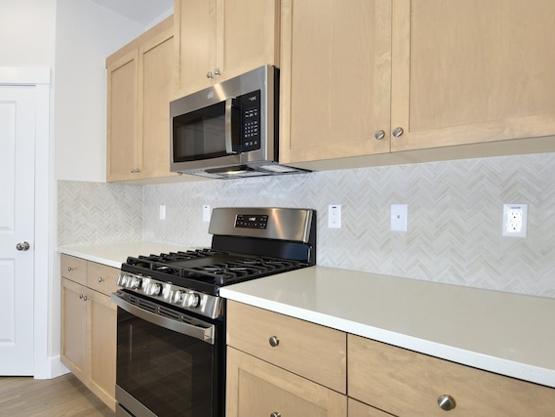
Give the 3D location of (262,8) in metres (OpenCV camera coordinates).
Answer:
(-0.06, -0.86, 1.49)

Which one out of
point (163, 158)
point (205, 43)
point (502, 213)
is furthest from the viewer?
point (163, 158)

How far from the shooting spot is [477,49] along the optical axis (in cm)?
100

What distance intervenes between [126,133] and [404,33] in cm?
196

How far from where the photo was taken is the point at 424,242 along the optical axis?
139 cm

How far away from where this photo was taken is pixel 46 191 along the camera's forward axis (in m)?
2.40

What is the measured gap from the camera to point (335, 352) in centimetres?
92

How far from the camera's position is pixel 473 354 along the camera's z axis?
707 mm

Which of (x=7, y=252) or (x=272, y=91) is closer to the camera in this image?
(x=272, y=91)

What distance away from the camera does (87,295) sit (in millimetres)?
2100

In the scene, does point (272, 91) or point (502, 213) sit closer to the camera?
point (502, 213)

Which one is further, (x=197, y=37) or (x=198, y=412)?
(x=197, y=37)

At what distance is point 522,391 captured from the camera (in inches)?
26.2

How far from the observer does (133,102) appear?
2350 mm

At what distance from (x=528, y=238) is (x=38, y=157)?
2845mm

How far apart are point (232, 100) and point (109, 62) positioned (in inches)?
64.6

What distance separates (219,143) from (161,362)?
1017 mm

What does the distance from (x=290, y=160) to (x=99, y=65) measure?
2079mm

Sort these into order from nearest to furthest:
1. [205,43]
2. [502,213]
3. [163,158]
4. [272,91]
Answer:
[502,213], [272,91], [205,43], [163,158]

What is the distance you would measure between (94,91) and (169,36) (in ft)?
3.07

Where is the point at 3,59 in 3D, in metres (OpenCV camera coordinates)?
(-1.94, -1.06, 2.40)

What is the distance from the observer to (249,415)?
1.15m

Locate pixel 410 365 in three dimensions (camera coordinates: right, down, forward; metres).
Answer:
(0.30, 0.36, 0.80)
